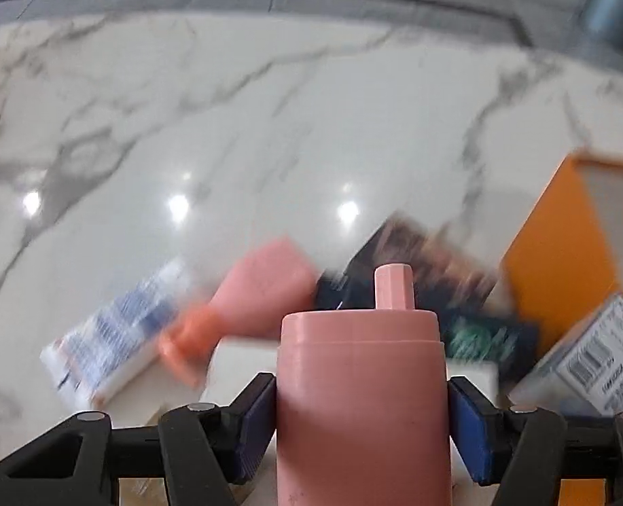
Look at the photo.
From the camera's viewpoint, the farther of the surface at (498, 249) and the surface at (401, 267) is the surface at (498, 249).
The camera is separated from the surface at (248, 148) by 41.5cm.
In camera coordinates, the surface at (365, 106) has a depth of 45.9cm.
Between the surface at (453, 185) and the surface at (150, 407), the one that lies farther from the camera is the surface at (453, 185).
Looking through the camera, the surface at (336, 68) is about 49.0cm away.
